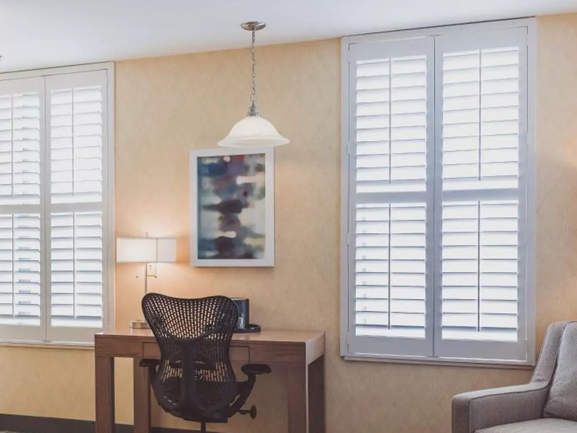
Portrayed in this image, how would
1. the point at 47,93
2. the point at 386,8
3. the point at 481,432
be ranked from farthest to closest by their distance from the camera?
the point at 47,93 → the point at 386,8 → the point at 481,432

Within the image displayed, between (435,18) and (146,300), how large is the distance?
2.29 meters

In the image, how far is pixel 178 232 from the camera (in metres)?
5.08

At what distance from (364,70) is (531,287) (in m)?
1.60

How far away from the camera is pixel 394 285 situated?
4.70 meters

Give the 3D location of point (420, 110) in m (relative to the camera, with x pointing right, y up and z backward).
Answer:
(0.76, 0.62, -4.74)

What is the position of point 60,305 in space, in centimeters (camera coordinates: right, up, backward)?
(-159, -62, -516)

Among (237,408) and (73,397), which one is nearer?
(237,408)

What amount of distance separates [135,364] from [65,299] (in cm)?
71

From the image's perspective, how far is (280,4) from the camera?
4.25 m

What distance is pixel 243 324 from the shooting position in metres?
4.70

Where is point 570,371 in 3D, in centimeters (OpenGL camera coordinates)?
(135, -76, -393)

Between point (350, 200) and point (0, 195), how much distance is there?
2483mm

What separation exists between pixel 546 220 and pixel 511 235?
20 cm

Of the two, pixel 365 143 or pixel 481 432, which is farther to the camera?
pixel 365 143

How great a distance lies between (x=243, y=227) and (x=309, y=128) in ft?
2.45

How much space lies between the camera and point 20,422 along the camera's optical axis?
5.23 m

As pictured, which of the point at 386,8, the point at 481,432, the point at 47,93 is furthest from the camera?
the point at 47,93

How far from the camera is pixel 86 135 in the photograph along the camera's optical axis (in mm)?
5215

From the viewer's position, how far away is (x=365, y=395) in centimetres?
474

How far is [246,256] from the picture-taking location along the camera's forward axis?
4958 mm

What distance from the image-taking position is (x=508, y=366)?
4558 millimetres

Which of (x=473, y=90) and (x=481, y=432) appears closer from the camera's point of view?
(x=481, y=432)
